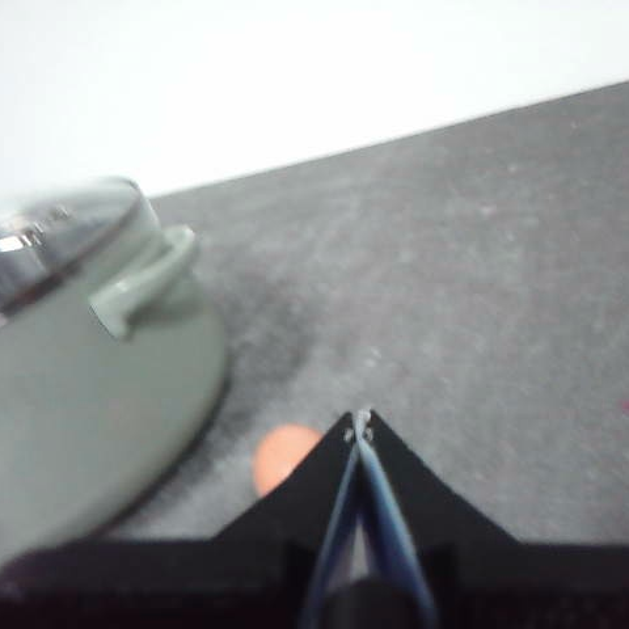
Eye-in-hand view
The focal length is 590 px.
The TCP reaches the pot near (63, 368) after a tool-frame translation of 0.141 m left, 0.055 m down and 0.139 m forward.
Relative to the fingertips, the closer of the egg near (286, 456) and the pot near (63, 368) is the egg.
